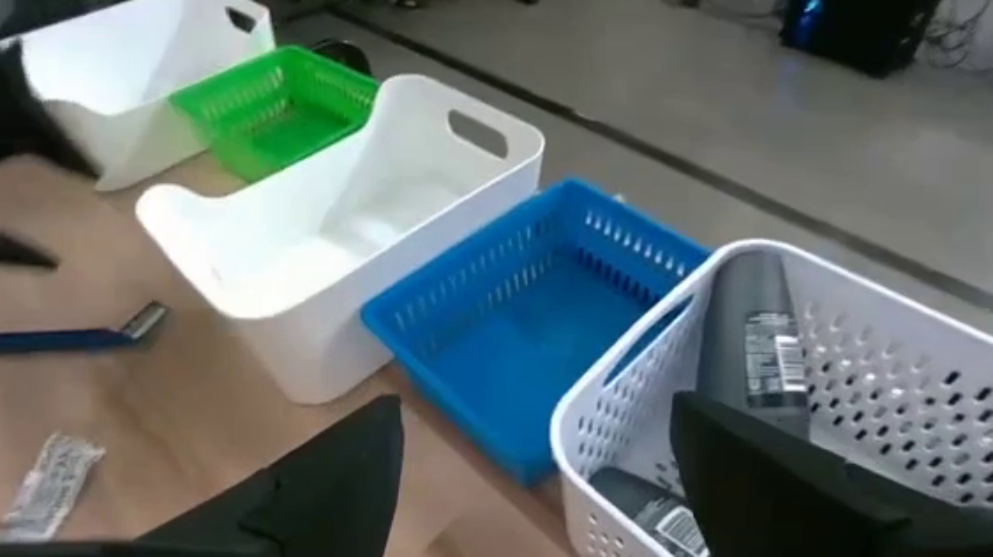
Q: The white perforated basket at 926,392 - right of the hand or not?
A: Yep.
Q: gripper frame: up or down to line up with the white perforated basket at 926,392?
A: Down.
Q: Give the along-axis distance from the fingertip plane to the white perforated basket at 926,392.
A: Around 11 cm.
